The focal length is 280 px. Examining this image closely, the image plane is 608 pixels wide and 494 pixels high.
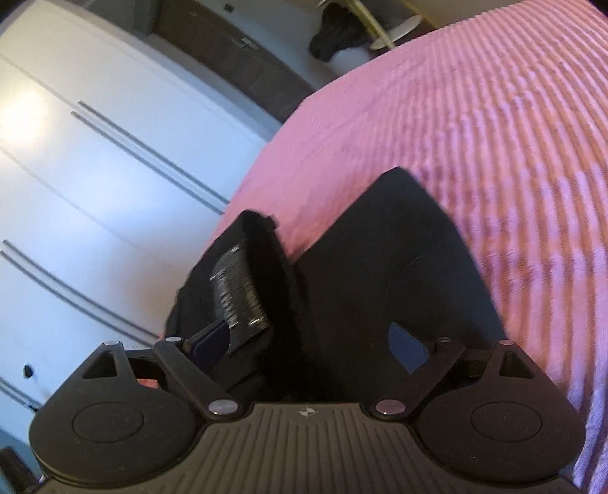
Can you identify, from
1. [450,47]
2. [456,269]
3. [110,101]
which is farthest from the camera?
[110,101]

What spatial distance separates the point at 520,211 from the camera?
0.131m

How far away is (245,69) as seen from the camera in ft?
7.316

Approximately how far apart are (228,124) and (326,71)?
3.861 feet

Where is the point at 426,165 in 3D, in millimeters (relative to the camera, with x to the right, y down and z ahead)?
(98, -80, 213)

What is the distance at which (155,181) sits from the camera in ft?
3.849

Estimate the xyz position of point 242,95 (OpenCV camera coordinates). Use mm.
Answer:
(-703, -1749, 2549)

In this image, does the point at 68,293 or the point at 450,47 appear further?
the point at 68,293

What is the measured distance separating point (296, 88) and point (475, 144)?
8.363 feet

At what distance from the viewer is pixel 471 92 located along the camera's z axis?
0.204 metres

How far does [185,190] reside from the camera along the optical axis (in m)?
1.253

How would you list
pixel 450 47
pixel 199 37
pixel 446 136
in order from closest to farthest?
pixel 446 136 < pixel 450 47 < pixel 199 37

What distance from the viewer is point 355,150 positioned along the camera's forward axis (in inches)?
12.41

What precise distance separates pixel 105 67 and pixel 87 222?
0.825 m

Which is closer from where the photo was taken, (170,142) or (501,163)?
(501,163)

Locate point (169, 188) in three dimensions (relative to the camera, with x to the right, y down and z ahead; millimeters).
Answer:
(-671, -352, 1214)

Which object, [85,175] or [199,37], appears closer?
[85,175]

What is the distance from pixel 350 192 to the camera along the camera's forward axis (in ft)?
0.908

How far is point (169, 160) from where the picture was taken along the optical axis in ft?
3.896

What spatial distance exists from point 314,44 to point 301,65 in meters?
0.598

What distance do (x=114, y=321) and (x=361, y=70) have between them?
141.2 centimetres

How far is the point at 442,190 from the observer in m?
0.192

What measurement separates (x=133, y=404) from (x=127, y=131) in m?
1.463
